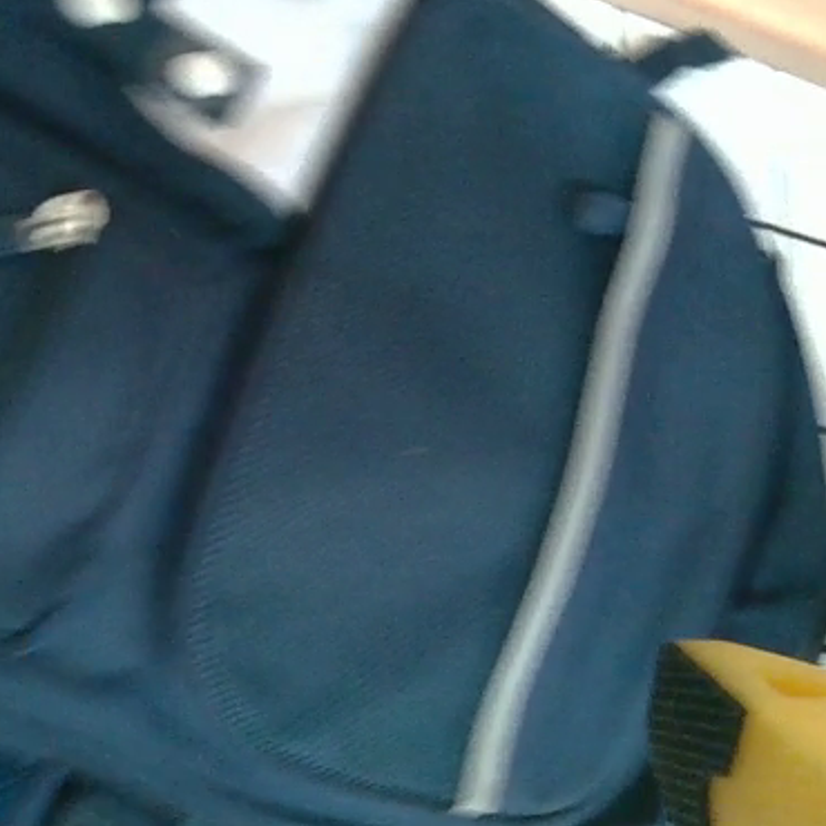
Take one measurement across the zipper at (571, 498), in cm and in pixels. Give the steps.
Physical span ≈ 22.5 cm
Edges: (477, 817), (682, 123)
Apparent span = √((682 − 477)² + (817 − 123)²) = 724 px
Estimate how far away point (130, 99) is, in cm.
23.2
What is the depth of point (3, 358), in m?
0.207
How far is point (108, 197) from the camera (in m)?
0.224
